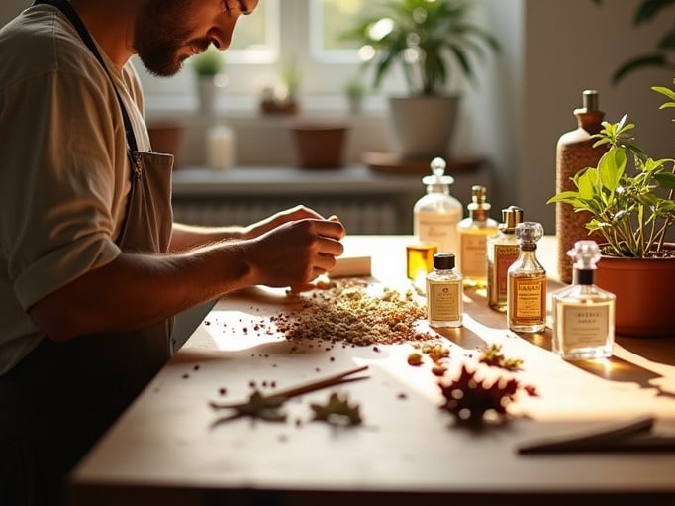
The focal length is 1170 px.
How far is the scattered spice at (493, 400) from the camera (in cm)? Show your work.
Edge pixels: (450, 377), (532, 395)
Physical size ≈ 10.0 cm
Size in the image = √((532 - 450)² + (395 - 377)²) = 84 px
Depth = focal length · physical size / size in the image = 1170 · 10.0 / 84 = 139.3 cm
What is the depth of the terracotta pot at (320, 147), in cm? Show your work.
Edge pixels: (291, 131), (349, 131)
Physical size ≈ 20.1 cm
Size in the image = 349 - 291 = 58 px
Depth = focal length · physical size / size in the image = 1170 · 20.1 / 58 = 405.5 cm
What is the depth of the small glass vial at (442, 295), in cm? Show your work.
Edge pixels: (443, 252), (445, 328)
Physical size ≈ 12.1 cm
Size in the image = √((445 - 443)² + (328 - 252)²) = 76 px
Depth = focal length · physical size / size in the image = 1170 · 12.1 / 76 = 186.3 cm
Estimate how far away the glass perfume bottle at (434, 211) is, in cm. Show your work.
Edge pixels: (443, 159), (432, 246)
Physical size ≈ 17.4 cm
Size in the image = √((443 - 432)² + (246 - 159)²) = 88 px
Depth = focal length · physical size / size in the image = 1170 · 17.4 / 88 = 231.3 cm
